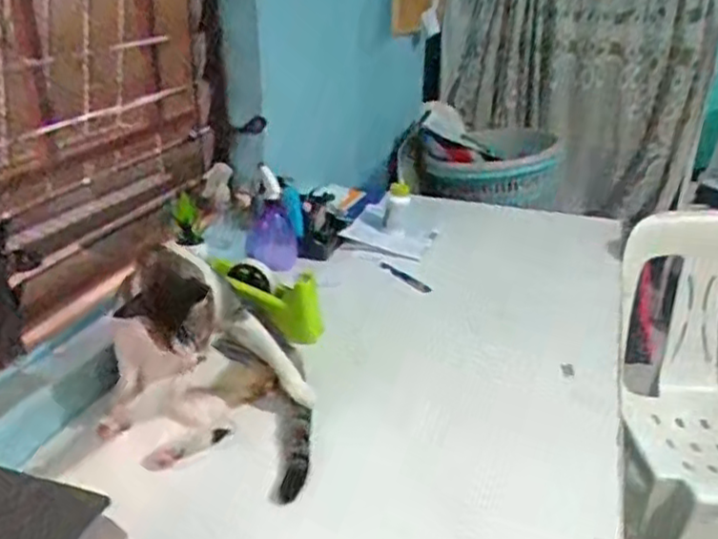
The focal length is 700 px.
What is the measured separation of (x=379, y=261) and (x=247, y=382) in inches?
19.93

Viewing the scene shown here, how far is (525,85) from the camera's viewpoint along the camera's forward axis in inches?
83.67

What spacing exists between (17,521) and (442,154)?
128.3 cm

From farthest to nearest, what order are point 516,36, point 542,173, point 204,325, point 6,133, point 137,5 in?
point 516,36 → point 542,173 → point 137,5 → point 6,133 → point 204,325

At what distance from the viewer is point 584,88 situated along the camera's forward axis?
2069mm

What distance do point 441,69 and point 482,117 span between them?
223 mm

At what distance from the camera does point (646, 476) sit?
49.91 inches

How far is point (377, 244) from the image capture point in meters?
1.410

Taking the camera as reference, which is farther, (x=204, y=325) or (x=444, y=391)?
(x=444, y=391)

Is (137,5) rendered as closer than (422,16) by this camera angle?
Yes

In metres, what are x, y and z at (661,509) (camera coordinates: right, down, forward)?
(0.567, 0.451, 1.308)

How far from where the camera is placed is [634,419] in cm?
138.8

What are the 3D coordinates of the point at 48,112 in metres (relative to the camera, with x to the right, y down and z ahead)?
(-0.511, -0.259, 1.146)

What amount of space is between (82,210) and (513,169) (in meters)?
0.955

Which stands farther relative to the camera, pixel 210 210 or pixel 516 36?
pixel 516 36

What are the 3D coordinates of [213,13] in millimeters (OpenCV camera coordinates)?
(-250, -438, 1195)

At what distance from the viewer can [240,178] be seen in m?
1.306

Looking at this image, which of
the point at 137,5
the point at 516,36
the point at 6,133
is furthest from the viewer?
the point at 516,36

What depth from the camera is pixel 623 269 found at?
152.4 centimetres

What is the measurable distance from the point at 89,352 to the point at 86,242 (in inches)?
11.87

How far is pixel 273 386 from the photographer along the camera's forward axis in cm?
93.6

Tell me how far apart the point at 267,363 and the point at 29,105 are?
60.6 centimetres

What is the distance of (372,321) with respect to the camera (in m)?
1.417
